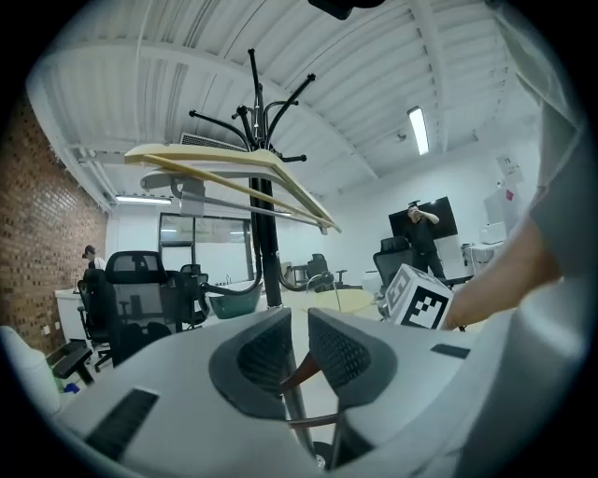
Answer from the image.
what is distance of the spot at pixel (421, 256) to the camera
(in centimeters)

222.4 cm

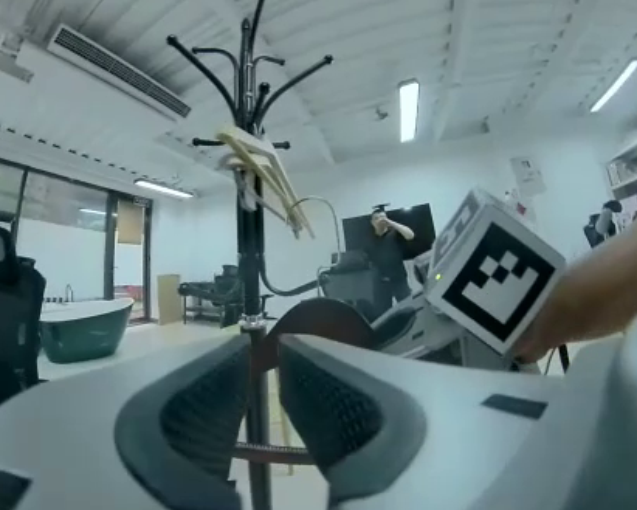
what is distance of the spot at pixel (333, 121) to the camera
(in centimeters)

400.9 cm

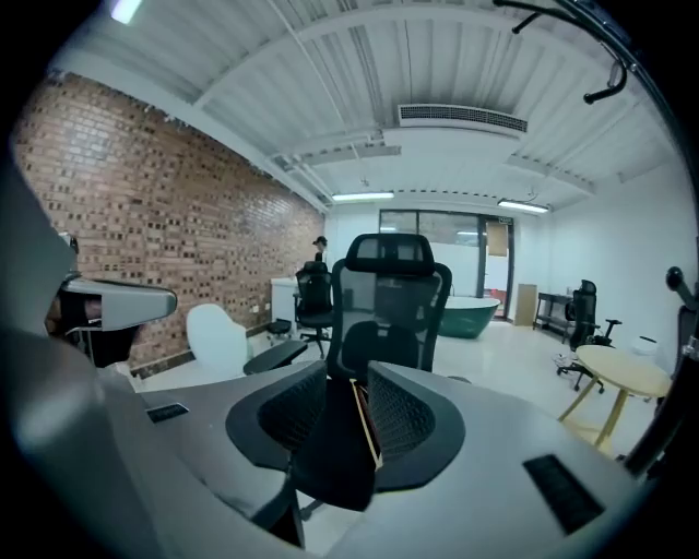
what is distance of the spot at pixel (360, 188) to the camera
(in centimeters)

470.0 cm

